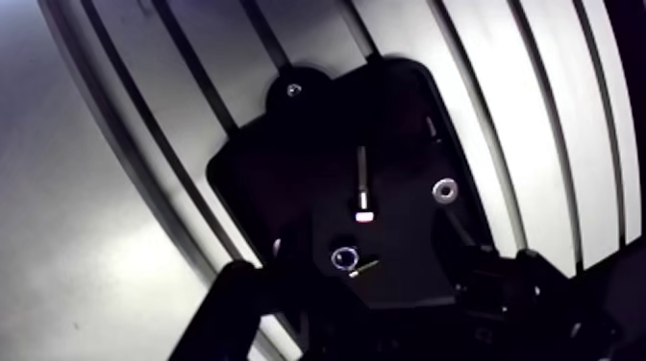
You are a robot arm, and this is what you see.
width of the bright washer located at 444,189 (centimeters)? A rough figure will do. 2 cm.
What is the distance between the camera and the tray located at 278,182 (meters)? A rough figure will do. 0.24 m.
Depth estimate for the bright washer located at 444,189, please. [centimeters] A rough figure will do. 23 cm.
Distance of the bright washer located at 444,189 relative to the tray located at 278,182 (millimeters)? 108 mm.
